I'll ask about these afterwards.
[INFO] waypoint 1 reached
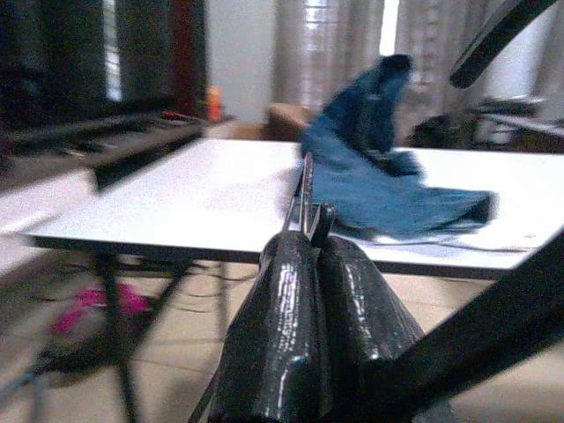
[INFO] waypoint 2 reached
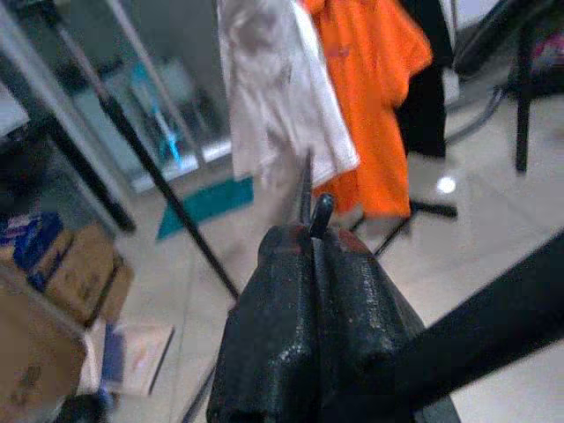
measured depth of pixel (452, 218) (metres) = 1.093
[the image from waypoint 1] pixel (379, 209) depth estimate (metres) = 0.474
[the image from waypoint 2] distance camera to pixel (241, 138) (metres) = 0.850
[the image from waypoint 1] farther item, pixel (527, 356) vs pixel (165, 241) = pixel (165, 241)
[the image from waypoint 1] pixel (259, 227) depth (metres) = 0.460
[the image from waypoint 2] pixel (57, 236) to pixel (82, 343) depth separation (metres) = 0.166
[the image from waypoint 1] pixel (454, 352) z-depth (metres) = 0.063
